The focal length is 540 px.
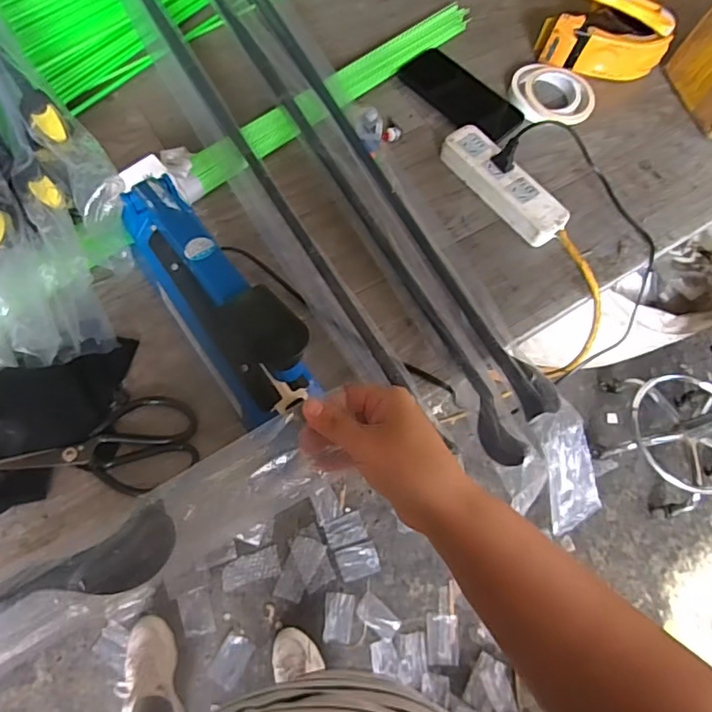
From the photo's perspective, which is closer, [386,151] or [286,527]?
[386,151]

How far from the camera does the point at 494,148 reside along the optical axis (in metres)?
0.627

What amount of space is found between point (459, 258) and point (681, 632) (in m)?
1.045

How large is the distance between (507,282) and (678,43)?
45.3cm

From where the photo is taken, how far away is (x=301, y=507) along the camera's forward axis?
1.197m

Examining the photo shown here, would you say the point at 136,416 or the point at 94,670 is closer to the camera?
the point at 136,416

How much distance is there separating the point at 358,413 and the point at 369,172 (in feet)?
1.129

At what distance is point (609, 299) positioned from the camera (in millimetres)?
1061

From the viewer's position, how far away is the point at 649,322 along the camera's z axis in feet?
3.444

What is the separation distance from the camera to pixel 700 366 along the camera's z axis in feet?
4.382

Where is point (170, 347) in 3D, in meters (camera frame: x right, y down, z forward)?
(-0.185, -0.009, 0.529)

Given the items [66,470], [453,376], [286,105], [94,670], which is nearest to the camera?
[66,470]

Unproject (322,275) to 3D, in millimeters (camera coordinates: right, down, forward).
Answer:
(-34, -83, 546)

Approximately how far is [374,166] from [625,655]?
50.7 centimetres

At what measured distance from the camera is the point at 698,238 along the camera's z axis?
1.094 meters

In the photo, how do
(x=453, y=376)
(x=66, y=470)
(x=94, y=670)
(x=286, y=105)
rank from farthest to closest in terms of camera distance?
1. (x=94, y=670)
2. (x=286, y=105)
3. (x=453, y=376)
4. (x=66, y=470)

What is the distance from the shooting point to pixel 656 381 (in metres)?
1.217

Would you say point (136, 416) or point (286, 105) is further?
point (286, 105)

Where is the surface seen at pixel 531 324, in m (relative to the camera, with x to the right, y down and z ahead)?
(0.189, -0.034, 0.581)

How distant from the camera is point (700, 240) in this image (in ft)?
3.595

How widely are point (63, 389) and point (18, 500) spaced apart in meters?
0.100

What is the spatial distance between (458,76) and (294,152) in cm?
26.9

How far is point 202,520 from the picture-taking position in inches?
44.74
